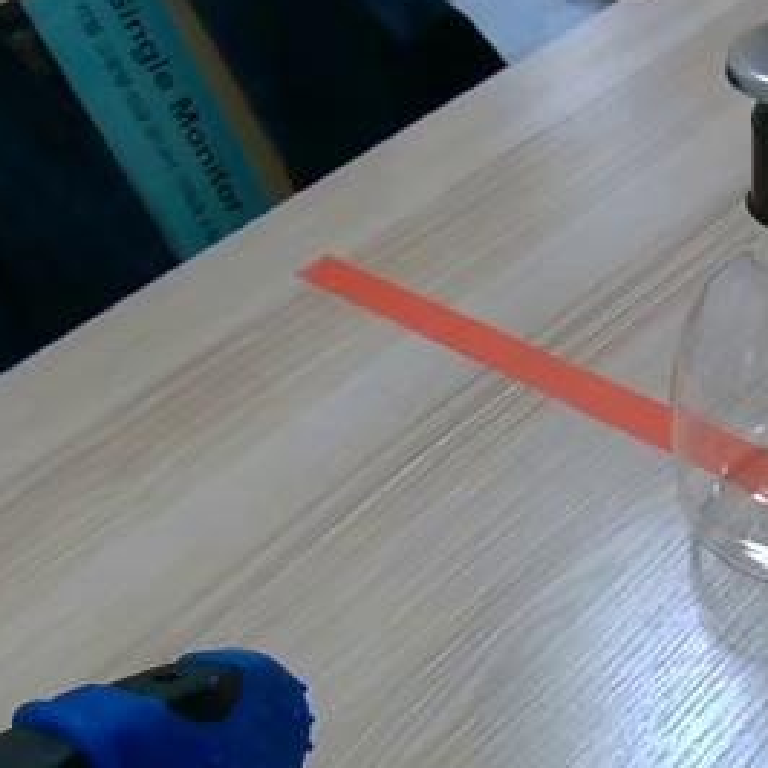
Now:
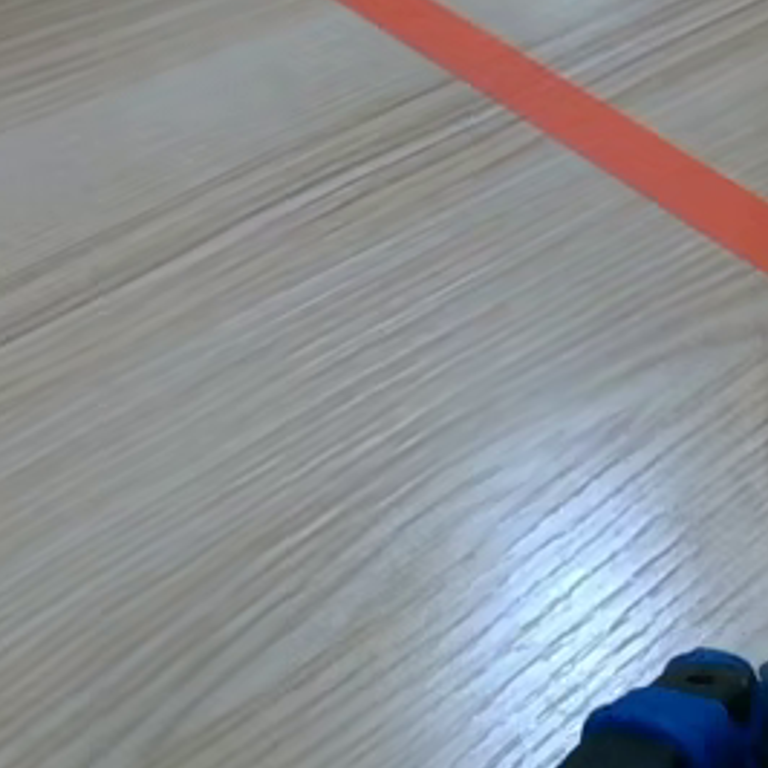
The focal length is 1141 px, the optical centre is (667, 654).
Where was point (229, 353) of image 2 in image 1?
[387, 565]
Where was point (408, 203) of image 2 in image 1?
[472, 456]
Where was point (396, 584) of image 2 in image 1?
[495, 674]
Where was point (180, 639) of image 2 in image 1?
[389, 720]
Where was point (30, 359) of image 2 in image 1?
[282, 587]
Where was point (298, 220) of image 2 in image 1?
[411, 479]
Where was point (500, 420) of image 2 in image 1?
[539, 576]
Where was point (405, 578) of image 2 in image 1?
[499, 671]
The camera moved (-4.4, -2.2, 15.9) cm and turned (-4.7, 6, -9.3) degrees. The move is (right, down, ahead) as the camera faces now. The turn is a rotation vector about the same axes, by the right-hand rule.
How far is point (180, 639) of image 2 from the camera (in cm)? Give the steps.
Match in image 1: (389, 720)
Lens distortion: small
Corrected for the turn = (389, 720) rotated by (4.7, -6, 9.3) degrees = (259, 570)
Shift in x = 259 − 180 = 79 px
Pixels from centre = 259 − 667 = -408 px
Depth = (focal length × move right − pixels from centre × move ahead) / shift = (1141 × (-4.4) − (-408) × 15.9) / 79 = (-5020.4 − (-6487.2)) / 79 = 1466.8 / 79 = 18.6 cm
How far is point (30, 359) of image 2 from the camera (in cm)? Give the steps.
Match in image 1: (282, 587)
Lens distortion: too large to triangulate
Depth by eye ≈ 21.8 cm
